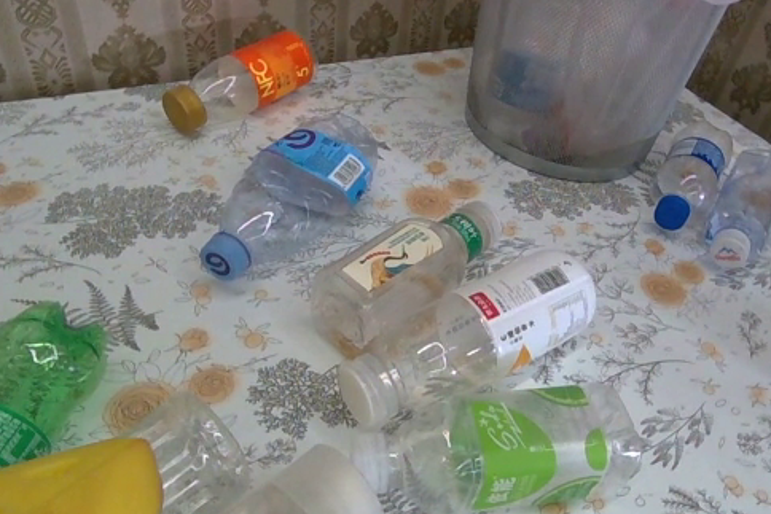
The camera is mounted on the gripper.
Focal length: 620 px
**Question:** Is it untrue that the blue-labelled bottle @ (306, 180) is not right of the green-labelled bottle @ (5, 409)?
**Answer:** Yes

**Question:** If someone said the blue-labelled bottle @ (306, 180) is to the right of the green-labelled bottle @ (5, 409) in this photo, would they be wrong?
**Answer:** No

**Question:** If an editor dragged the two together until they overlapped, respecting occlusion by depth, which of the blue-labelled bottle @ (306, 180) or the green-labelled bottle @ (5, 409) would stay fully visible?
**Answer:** The green-labelled bottle

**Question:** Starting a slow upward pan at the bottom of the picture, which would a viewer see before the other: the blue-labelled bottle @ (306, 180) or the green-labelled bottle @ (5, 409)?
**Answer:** The green-labelled bottle

